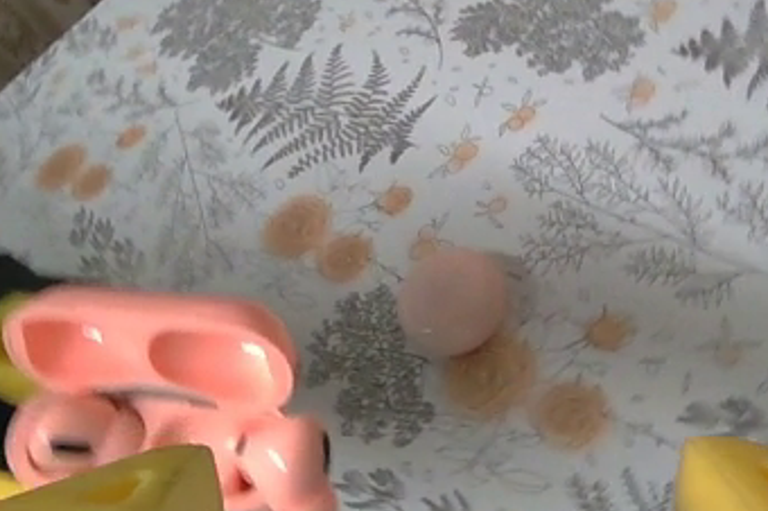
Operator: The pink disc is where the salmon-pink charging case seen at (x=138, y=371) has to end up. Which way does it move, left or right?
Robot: right
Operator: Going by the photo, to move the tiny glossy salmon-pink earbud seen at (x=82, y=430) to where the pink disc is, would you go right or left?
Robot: right
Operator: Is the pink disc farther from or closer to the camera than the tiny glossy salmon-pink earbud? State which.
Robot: farther
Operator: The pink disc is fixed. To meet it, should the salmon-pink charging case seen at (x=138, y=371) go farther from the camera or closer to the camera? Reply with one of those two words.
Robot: farther
